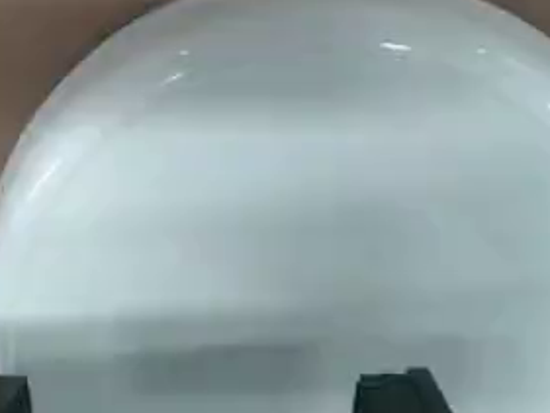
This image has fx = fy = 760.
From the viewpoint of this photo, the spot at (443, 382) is 0.18m away.
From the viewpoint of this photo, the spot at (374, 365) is 0.18m away.
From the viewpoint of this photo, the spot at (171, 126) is 0.16m away.
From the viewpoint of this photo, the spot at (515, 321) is 0.18m away.
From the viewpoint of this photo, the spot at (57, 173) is 0.17m away.
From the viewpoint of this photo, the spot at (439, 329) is 0.18m away.
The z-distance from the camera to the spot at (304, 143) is 0.16m.
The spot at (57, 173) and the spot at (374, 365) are 0.09m apart.
